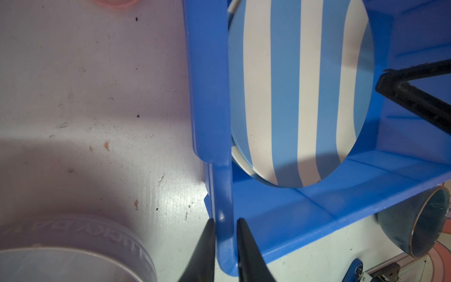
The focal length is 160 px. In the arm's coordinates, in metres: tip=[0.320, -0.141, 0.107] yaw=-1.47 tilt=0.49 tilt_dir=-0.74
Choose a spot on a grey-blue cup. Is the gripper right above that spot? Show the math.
Grey-blue cup: pixel (411, 221)
Where the gripper would land: (225, 229)
Gap right in the picture ≈ 0.367 m
Gap up in the picture ≈ -0.116 m (measured parallel to the ground, though from here the point appears above the landing spot)
Picture right, in the arm's axes = (cos(yaw), sin(yaw)) = (cos(-1.47), sin(-1.47)) = (0.101, -0.995)
Picture up, in the arm's axes = (-sin(yaw), cos(yaw)) = (0.995, 0.101)
Move = gap right * picture right + gap up * picture up = 0.367 * (0.101, -0.995) + (-0.116) * (0.995, 0.101) = (-0.078, -0.377) m
New position = tip + move = (0.320, -0.141) + (-0.078, -0.377) = (0.242, -0.518) m
Distance to move = sqrt((-0.078)^2 + (-0.377)^2) = 0.385 m
Lined up (within 0.02 m)? 0.385 >= 0.02, so no
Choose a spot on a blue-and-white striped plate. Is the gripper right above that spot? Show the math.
Blue-and-white striped plate: pixel (301, 52)
Where the gripper would land: (225, 229)
Gap right in the picture ≈ 0.096 m
Gap up in the picture ≈ 0.118 m
Picture right, in the arm's axes = (cos(yaw), sin(yaw)) = (cos(-1.47), sin(-1.47)) = (0.101, -0.995)
Picture up, in the arm's axes = (-sin(yaw), cos(yaw)) = (0.995, 0.101)
Move = gap right * picture right + gap up * picture up = 0.096 * (0.101, -0.995) + 0.118 * (0.995, 0.101) = (0.127, -0.084) m
New position = tip + move = (0.320, -0.141) + (0.127, -0.084) = (0.447, -0.225) m
Distance to move = sqrt(0.127^2 + (-0.084)^2) = 0.152 m
Lined up (within 0.02 m)? 0.152 >= 0.02, so no
